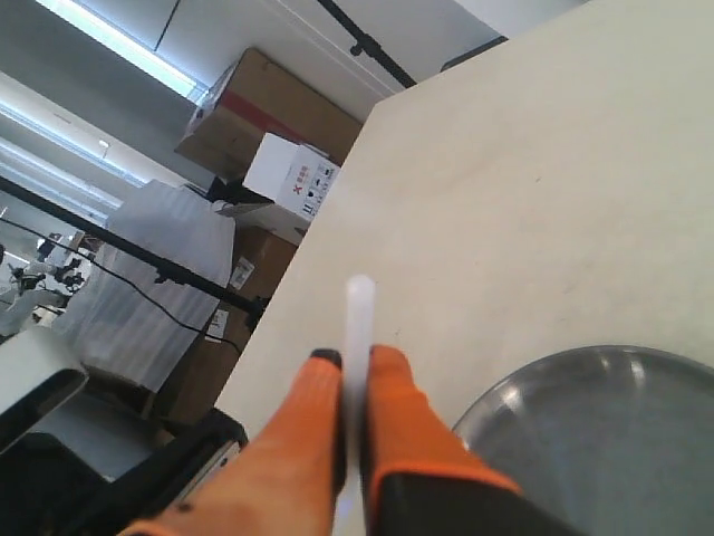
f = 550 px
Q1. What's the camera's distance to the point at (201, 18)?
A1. about 242.1 centimetres

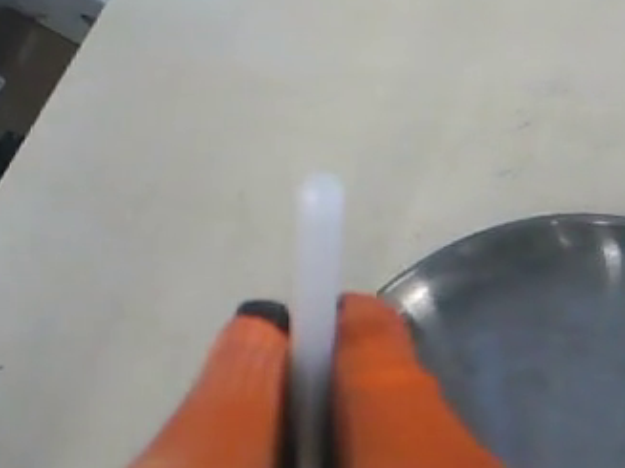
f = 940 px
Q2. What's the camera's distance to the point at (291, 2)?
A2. about 62.3 centimetres

